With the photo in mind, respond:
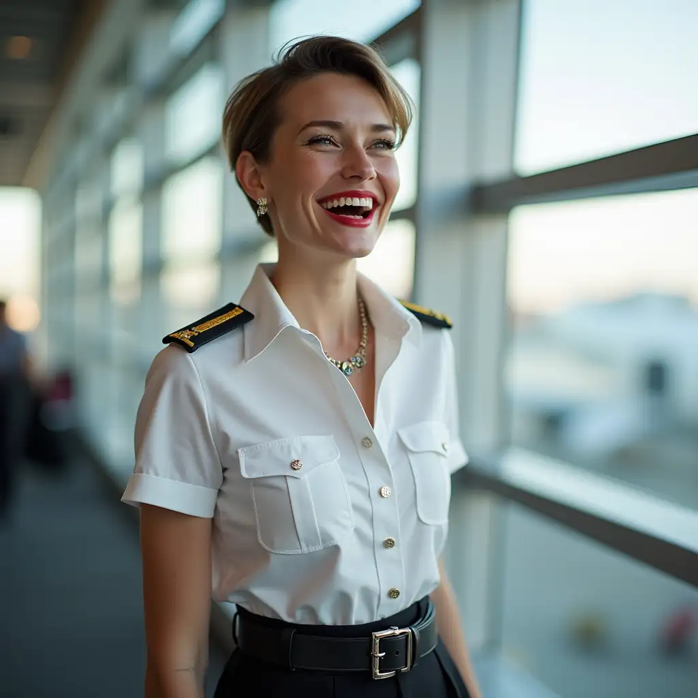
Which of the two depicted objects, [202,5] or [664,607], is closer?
[202,5]

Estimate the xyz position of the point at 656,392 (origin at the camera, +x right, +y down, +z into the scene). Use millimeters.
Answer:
(15201, 2138, 35938)

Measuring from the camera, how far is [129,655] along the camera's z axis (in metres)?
3.13

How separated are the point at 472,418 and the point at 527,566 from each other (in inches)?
790

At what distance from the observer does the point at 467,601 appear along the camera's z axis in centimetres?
205

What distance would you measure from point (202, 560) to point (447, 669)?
0.49 meters

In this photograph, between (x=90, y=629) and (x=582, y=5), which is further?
(x=90, y=629)

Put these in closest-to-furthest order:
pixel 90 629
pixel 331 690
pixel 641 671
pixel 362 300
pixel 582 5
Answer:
pixel 331 690, pixel 362 300, pixel 582 5, pixel 90 629, pixel 641 671

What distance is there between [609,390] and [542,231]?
40.3 metres

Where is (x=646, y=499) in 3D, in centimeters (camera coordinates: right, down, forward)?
(64, 32, 156)

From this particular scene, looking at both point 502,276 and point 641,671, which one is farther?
point 641,671

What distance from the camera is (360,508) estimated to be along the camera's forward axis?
119 cm

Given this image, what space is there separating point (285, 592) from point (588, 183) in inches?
38.9

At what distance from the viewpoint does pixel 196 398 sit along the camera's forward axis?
114 centimetres

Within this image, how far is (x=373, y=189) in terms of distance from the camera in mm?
1221

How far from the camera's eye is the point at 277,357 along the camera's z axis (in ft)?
4.07

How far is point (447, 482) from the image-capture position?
4.32 ft

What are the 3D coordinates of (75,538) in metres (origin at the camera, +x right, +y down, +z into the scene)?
(-1.76, 1.22, 4.68)

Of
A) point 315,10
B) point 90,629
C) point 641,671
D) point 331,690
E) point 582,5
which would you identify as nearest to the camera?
point 331,690

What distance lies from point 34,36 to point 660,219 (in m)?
6.49

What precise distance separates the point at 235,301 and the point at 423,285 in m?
1.70

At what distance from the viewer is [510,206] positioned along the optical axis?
1.80m

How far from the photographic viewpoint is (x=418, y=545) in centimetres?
124
